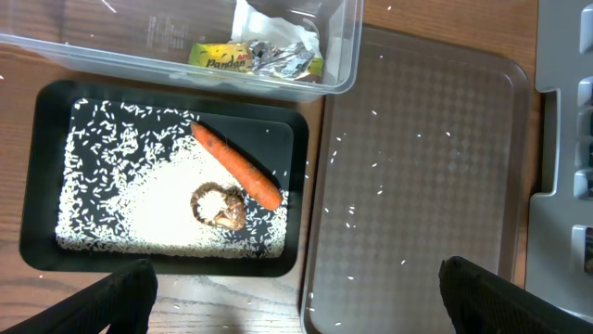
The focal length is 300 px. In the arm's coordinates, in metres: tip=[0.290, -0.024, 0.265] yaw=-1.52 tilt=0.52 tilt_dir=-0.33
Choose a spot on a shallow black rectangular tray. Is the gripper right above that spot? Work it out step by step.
Shallow black rectangular tray: pixel (46, 256)
Spot straight below the gripper: (250, 201)
Offset right in the picture ≈ -0.213 m
Offset up in the picture ≈ -0.057 m
Picture right, in the arm's axes = (cos(yaw), sin(yaw)) = (cos(-1.52), sin(-1.52)) = (0.051, -0.999)
Picture up, in the arm's axes = (-sin(yaw), cos(yaw)) = (0.999, 0.051)
Move = offset right · picture right + offset up · picture up = -0.213 · (0.051, -0.999) + (-0.057) · (0.999, 0.051) = (-0.068, 0.210) m
Target = tip + move = (0.290, -0.024) + (-0.068, 0.210) = (0.222, 0.186) m
Distance to move = √((-0.068)² + 0.210²) = 0.221 m
Lined up (within 0.02 m)? 0.221 ≥ 0.02, so no
